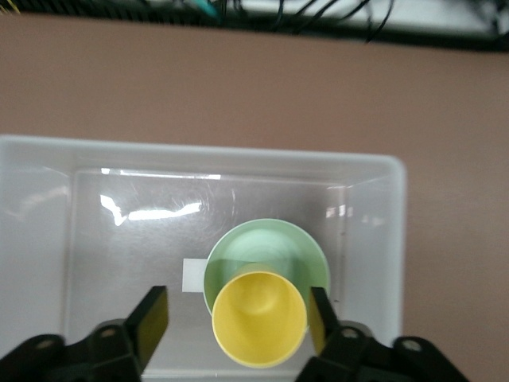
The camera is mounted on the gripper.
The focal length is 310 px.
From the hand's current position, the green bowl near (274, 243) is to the right.
